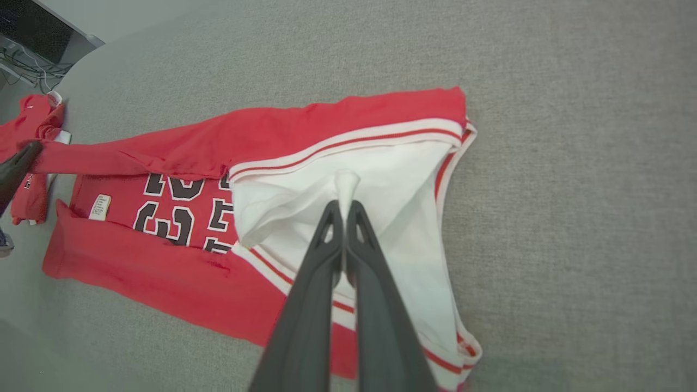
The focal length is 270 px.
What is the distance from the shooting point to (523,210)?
0.150 meters

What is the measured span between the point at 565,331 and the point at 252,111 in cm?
24.5

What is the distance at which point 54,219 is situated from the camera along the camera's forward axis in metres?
0.322

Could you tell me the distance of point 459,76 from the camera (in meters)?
0.186

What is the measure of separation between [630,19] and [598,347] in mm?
204

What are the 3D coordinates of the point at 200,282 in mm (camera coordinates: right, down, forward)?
(-106, 65, 191)

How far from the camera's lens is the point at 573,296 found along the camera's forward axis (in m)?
0.133

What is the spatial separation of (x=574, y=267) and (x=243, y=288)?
197 millimetres

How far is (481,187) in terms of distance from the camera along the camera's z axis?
161 millimetres

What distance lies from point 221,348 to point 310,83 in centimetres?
22.3

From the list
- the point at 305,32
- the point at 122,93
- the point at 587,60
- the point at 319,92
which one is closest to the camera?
the point at 587,60

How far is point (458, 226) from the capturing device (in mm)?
159

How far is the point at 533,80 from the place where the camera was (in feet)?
0.554

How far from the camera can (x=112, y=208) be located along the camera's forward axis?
0.269 metres

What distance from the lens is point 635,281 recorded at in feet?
0.413

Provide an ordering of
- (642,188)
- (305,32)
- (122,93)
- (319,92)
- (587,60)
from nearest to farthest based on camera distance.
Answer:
1. (642,188)
2. (587,60)
3. (319,92)
4. (305,32)
5. (122,93)

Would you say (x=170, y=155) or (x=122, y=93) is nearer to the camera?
(x=170, y=155)

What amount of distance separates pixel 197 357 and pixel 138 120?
10.69 inches

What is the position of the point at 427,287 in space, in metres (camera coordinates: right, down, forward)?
(0.041, 0.048, 0.135)

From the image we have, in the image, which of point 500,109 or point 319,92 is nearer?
point 500,109

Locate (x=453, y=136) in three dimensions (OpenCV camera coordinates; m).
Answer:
(0.056, -0.029, 0.139)

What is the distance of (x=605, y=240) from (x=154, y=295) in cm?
31.4

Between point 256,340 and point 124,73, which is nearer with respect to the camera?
point 256,340
